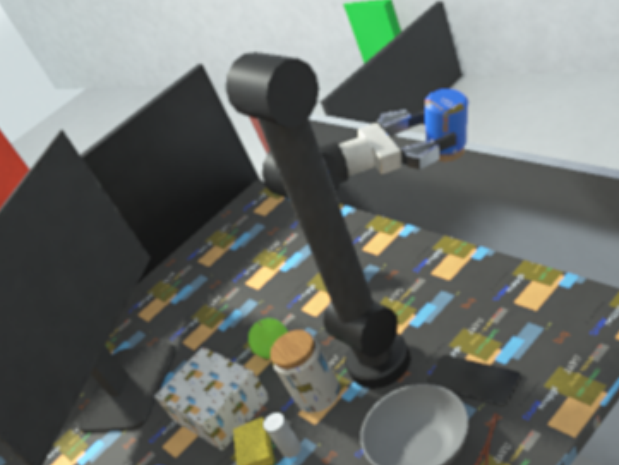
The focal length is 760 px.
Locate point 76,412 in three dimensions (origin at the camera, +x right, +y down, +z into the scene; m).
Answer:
(-0.491, 0.380, 1.567)

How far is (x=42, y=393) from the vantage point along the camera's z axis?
1.33 m

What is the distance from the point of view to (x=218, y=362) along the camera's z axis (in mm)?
1400

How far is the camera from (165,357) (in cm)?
158.1

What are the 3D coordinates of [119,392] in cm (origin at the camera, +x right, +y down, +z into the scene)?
(-39.3, 33.0, 154.0)

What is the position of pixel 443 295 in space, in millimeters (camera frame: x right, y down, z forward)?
(254, 122, 1429)

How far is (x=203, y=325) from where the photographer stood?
1.64 metres

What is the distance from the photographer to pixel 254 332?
1442 mm

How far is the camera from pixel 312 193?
110.6 centimetres

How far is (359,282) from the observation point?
1210mm

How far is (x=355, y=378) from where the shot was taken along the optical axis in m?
1.31

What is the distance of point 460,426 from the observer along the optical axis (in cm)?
115.7

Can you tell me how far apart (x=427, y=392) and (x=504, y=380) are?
0.13 m
